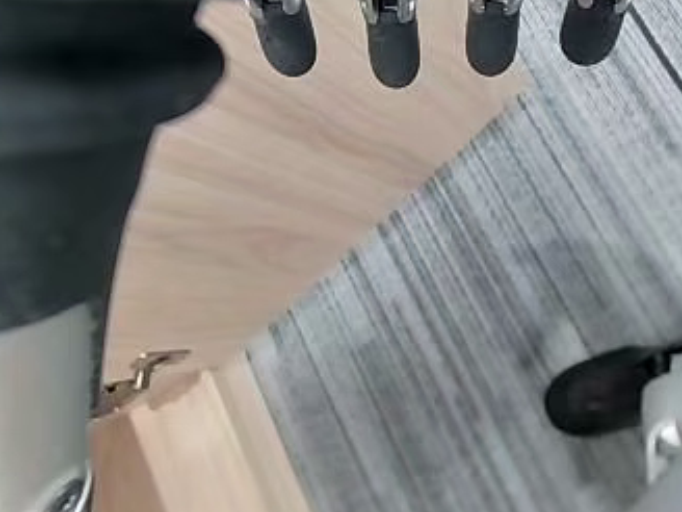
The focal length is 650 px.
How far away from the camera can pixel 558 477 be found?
601 millimetres

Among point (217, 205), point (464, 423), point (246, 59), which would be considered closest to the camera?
point (246, 59)

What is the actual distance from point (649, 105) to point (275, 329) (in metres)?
0.439

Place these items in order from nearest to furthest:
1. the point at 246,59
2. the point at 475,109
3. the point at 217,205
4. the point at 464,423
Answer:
the point at 246,59
the point at 217,205
the point at 475,109
the point at 464,423

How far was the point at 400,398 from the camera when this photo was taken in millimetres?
664

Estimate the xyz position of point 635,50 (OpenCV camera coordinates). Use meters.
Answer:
(0.273, -0.190, 0.585)

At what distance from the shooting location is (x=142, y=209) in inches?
14.70

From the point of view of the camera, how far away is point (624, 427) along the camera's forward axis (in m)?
0.577

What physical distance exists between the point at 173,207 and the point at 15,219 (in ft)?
1.118

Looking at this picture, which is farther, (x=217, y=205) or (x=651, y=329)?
(x=651, y=329)

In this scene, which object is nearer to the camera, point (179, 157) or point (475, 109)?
point (179, 157)

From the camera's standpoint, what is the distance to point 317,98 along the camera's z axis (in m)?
0.383

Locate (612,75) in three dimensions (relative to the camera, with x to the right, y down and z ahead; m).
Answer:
(0.254, -0.169, 0.592)

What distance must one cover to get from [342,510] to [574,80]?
1.592 feet

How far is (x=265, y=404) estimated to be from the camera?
72.1 cm

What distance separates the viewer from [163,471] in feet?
2.276

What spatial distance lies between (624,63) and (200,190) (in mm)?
425

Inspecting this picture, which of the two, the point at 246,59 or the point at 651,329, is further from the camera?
the point at 651,329

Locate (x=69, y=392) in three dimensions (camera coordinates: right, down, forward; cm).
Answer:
(-3.1, 1.5, 7.8)

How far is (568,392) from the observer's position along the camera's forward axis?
0.586 m

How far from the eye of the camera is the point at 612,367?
57.6 centimetres

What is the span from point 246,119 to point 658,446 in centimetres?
28.4

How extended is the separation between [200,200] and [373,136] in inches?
5.44
